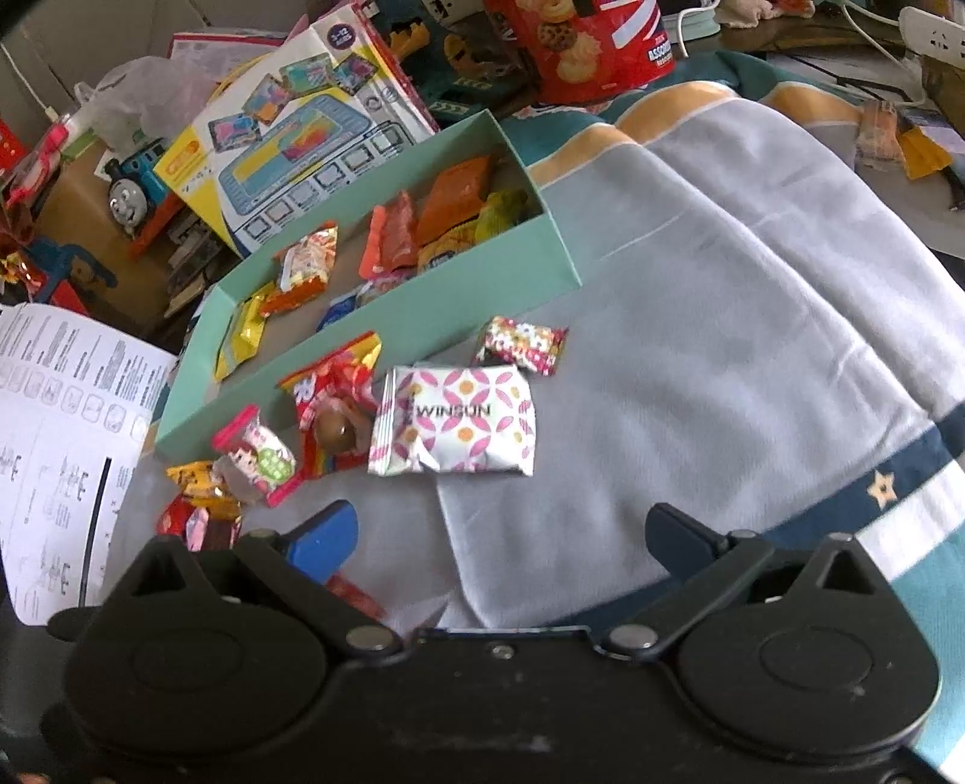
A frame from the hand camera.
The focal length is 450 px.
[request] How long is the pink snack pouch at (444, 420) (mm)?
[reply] It's 80 mm long.
